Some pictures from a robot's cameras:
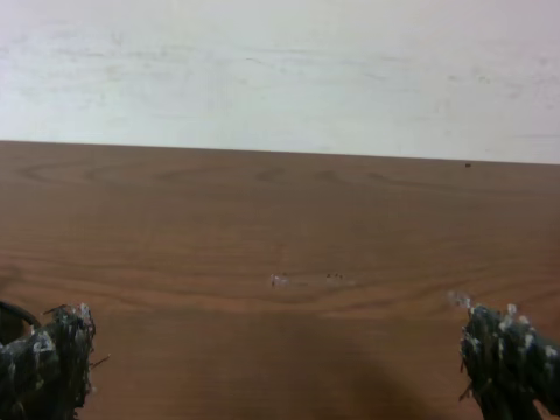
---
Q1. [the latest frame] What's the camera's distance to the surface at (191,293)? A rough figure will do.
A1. 34 cm

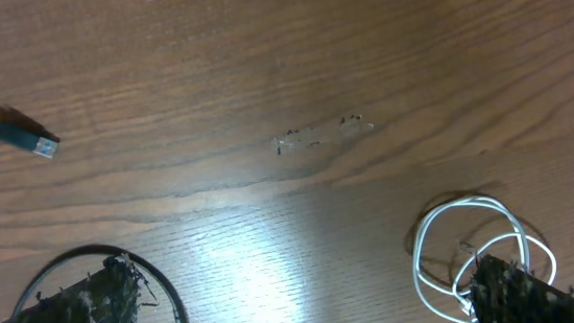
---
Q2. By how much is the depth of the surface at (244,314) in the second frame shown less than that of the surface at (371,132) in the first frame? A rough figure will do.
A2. 30 cm

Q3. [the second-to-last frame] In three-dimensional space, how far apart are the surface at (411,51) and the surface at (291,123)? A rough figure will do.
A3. 20 cm

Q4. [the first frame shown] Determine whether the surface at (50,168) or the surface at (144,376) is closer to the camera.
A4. The surface at (144,376)

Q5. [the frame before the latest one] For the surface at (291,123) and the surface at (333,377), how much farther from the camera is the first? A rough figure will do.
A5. 32 cm

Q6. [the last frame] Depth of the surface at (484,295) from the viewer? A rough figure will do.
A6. 9 cm

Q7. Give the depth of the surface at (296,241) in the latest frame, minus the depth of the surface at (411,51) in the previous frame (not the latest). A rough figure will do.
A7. -26 cm

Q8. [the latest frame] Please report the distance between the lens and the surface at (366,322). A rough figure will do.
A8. 31 cm

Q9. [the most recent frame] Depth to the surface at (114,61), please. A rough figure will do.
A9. 25 cm

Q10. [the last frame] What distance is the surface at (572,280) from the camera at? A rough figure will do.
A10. 31 cm

